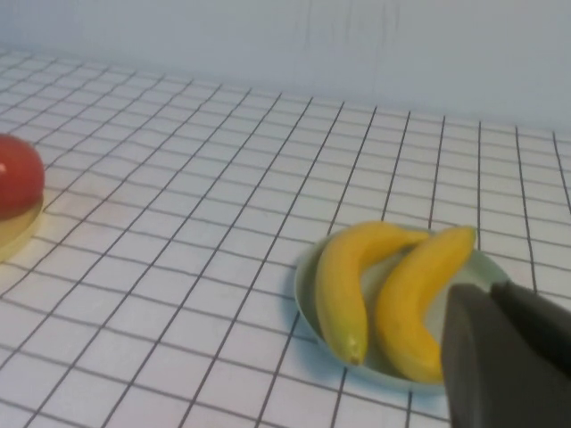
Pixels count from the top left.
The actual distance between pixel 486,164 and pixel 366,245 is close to 29 cm.
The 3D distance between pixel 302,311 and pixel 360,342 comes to 7 cm.
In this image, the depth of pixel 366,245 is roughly 48 cm.
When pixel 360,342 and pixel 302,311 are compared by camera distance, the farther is pixel 302,311.
